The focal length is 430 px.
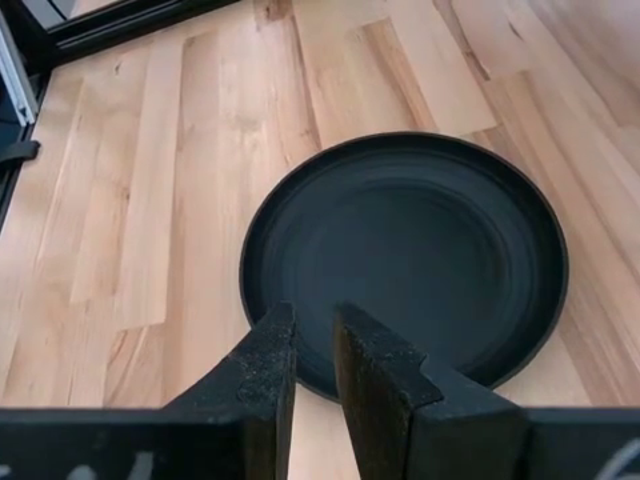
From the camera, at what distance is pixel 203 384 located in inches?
2.47

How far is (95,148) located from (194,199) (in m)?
0.160

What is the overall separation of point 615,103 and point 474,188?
0.423ft

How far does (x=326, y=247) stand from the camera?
1.017 feet

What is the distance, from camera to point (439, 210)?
0.307 meters

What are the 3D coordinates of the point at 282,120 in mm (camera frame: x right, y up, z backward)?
(-36, 110, -399)

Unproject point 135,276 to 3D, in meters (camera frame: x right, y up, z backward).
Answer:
(-0.152, -0.030, -0.341)

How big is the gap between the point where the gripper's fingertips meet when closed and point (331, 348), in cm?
16.6

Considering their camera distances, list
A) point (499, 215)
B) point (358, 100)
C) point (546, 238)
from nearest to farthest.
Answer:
point (546, 238) < point (499, 215) < point (358, 100)

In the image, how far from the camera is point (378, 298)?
0.283 m

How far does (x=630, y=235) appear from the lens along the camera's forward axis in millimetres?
280

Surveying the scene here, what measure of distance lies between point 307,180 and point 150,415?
0.302 meters

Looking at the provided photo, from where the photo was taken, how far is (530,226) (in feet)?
0.907

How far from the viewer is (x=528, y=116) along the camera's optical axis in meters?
0.343

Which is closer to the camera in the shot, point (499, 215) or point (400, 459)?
point (400, 459)

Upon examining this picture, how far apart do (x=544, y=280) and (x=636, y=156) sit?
0.127m

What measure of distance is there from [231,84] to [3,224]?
0.905 feet

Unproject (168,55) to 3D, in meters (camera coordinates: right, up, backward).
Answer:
(-0.182, 0.221, -0.502)

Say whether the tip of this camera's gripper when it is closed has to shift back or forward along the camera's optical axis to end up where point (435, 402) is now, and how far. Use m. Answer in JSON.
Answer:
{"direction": "back", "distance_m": 0.048}

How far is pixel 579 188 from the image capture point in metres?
0.303

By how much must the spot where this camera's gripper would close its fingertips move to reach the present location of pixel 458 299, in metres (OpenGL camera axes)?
(0.083, -0.017, -0.161)

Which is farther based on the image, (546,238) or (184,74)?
(184,74)

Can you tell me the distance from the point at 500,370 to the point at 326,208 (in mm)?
158

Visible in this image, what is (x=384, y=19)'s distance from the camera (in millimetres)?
445

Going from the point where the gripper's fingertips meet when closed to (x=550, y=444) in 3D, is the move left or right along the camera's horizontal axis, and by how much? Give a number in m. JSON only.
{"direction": "right", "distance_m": 0.020}

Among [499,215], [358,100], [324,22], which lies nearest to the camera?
[499,215]

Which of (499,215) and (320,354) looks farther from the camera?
(499,215)
